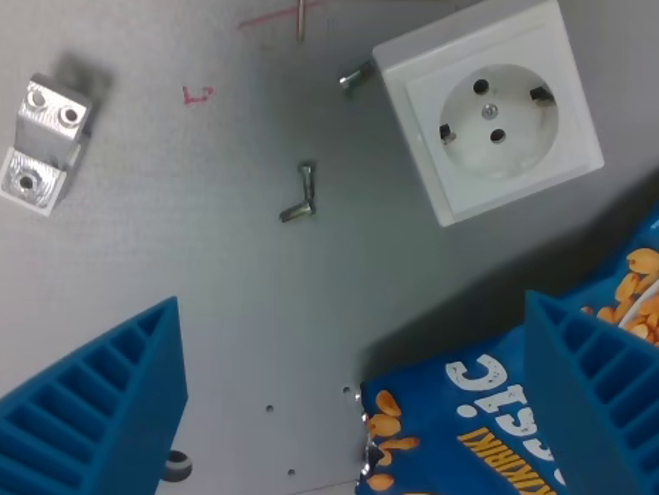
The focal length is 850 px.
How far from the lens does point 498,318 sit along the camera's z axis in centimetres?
38.2

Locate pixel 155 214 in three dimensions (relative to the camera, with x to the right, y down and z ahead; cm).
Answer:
(-7.3, -1.4, 36.0)

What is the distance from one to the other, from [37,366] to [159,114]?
13.2cm

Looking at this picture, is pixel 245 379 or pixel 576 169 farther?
pixel 245 379

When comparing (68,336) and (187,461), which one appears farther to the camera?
(187,461)

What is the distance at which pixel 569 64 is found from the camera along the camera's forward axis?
28.9cm

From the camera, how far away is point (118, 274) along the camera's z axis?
0.371m

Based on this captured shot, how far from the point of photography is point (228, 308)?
37.8cm

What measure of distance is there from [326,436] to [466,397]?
0.089m

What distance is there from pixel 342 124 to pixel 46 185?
0.384 ft

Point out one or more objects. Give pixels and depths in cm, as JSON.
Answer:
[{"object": "grey table", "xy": [172, 230], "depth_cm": 36.3}, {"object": "blue peanut bag", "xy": [498, 473], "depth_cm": 36.2}, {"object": "white wall socket", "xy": [491, 104], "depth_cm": 30.7}, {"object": "metal bracket", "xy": [44, 142], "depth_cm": 32.1}, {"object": "small screw", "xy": [353, 77], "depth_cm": 33.6}]

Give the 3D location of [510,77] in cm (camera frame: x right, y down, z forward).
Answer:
(6.3, -5.9, 29.8)

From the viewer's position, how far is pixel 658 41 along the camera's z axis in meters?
0.333

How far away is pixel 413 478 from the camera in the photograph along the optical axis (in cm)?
36.8

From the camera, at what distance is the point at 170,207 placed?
1.177 feet

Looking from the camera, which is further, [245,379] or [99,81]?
[245,379]

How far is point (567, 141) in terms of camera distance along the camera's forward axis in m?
0.296
